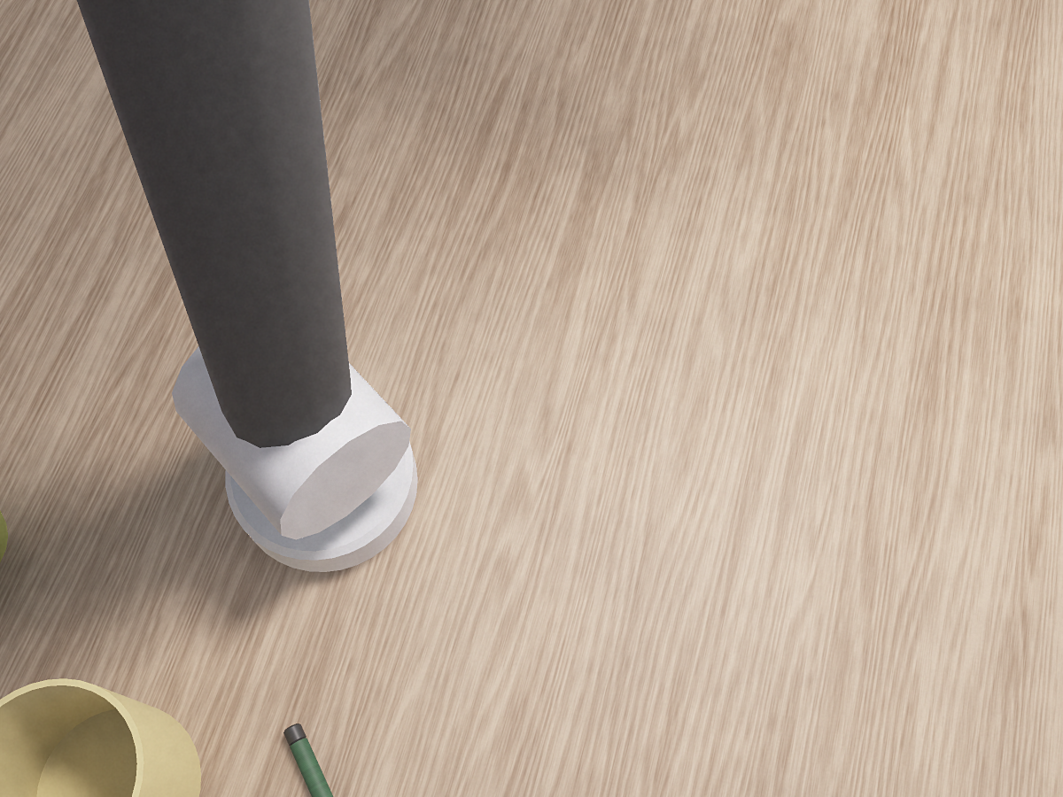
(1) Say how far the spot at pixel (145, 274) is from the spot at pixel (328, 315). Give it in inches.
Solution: 12.5 in
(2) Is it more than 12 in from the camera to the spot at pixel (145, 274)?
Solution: yep
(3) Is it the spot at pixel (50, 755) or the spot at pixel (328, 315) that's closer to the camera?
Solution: the spot at pixel (328, 315)
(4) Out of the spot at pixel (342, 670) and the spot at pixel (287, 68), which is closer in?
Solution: the spot at pixel (287, 68)
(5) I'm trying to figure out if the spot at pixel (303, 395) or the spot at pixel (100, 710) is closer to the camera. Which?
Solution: the spot at pixel (303, 395)
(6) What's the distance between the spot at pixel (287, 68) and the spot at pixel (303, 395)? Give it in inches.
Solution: 7.1 in
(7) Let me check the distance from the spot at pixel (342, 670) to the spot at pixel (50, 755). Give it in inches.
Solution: 6.2 in
